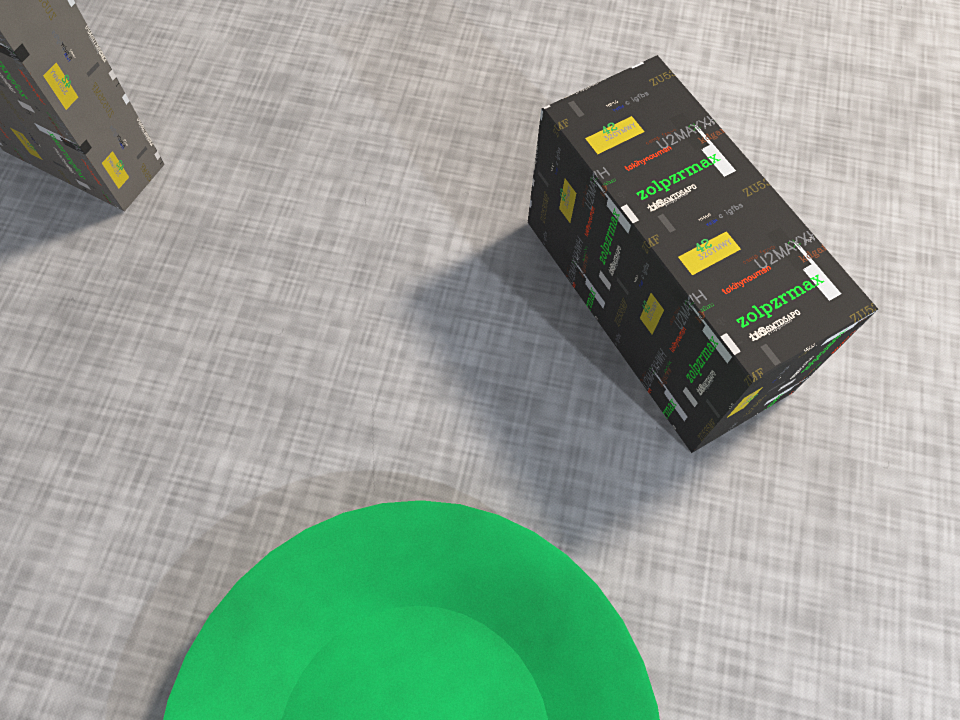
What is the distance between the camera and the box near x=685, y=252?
33.6 cm
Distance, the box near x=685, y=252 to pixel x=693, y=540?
14.0 cm
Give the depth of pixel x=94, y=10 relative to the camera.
51.3 cm
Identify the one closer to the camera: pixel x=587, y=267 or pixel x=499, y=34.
pixel x=587, y=267
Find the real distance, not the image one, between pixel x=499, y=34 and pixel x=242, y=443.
30.1 cm
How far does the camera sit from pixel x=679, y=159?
35.5 cm
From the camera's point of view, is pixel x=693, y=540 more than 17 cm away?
yes
